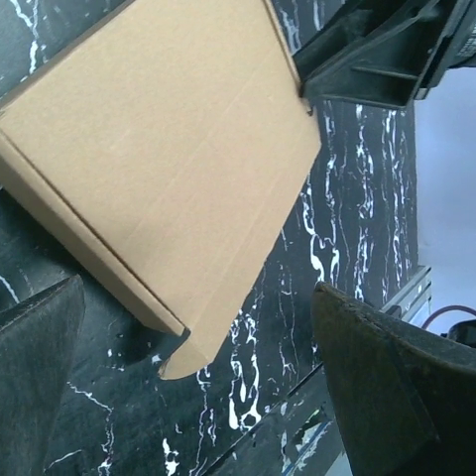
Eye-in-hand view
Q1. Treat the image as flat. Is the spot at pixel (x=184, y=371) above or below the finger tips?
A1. below

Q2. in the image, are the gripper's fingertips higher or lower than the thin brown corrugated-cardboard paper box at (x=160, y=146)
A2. lower

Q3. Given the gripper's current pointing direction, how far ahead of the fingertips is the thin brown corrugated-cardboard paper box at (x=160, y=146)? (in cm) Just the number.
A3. 7

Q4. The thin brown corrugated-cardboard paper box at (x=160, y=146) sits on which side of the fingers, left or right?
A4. left

